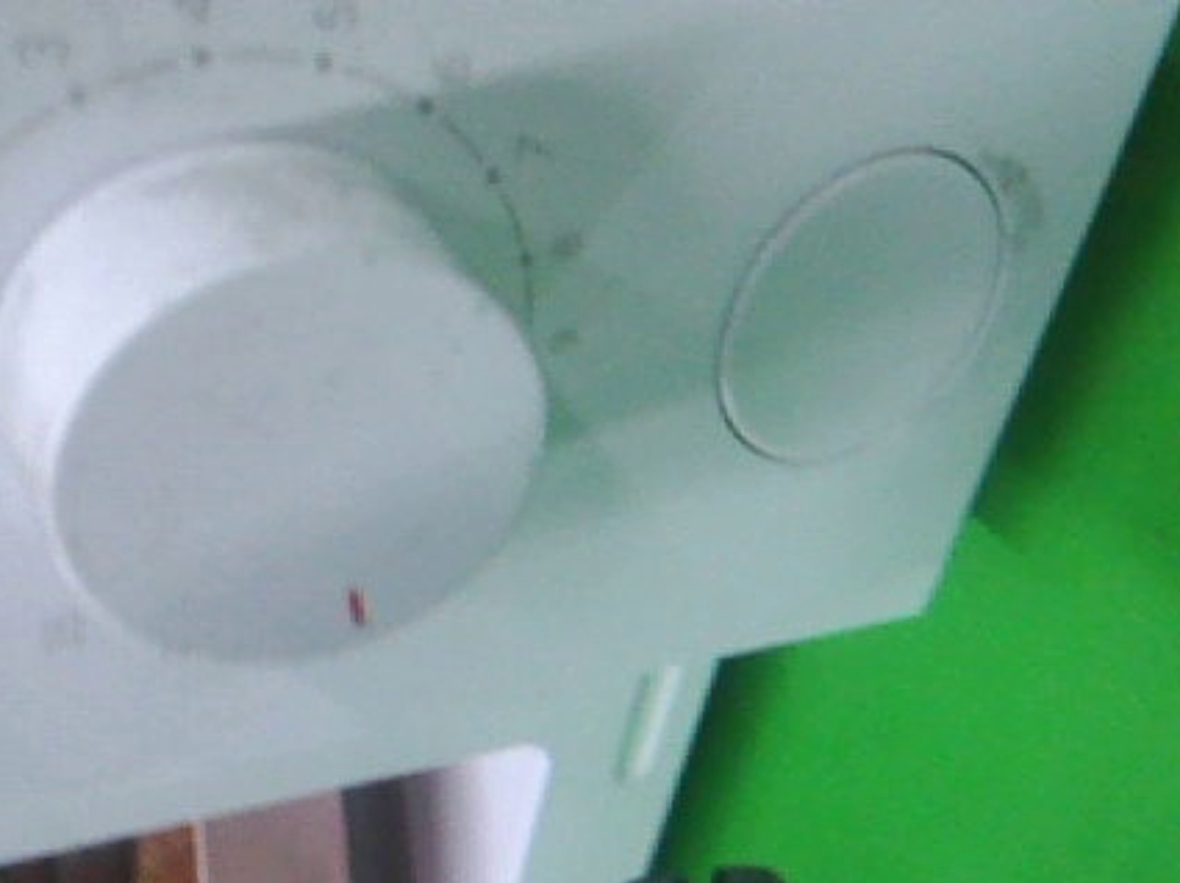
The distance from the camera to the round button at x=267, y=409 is 92 mm.
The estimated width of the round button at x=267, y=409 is 32 mm.
